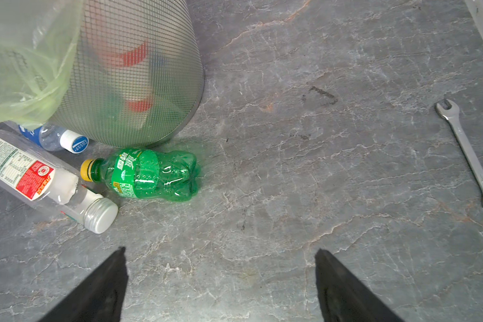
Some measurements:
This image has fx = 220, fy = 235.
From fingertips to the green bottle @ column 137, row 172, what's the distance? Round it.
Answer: Approximately 20 cm
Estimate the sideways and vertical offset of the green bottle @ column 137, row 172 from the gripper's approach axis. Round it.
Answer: 10 cm to the left, then 6 cm down
